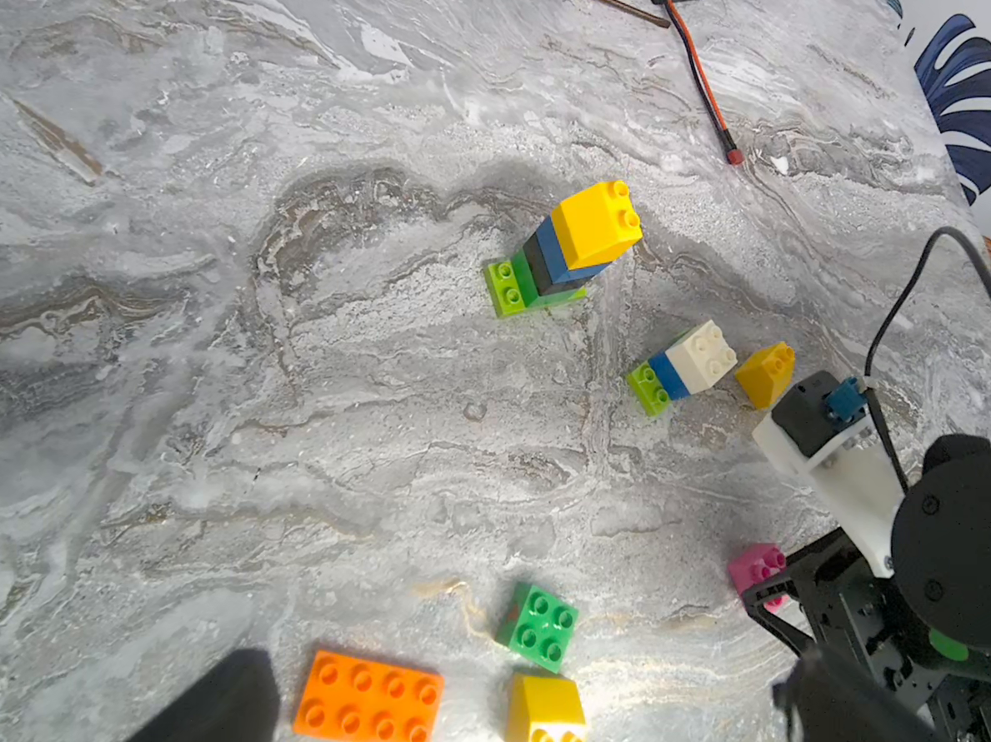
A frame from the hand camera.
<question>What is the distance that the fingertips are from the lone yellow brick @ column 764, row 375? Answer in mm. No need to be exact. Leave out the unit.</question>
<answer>354</answer>
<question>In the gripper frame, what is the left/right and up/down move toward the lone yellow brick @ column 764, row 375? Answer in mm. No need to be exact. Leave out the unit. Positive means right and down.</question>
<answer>165, 102</answer>
